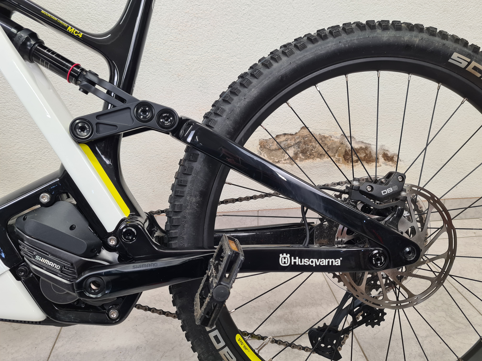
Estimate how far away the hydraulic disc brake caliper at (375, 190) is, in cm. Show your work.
Edge pixels: (346, 190), (405, 179)
Actual span: about 8.9 cm
Span in the image = sqrt((405 - 346)^2 + (190 - 179)^2) = 60 px
Focal length: about 360 px
Distance from the camera = focal length * actual span / span in the image = 360 * 8.9 / 60 = 53.4 cm
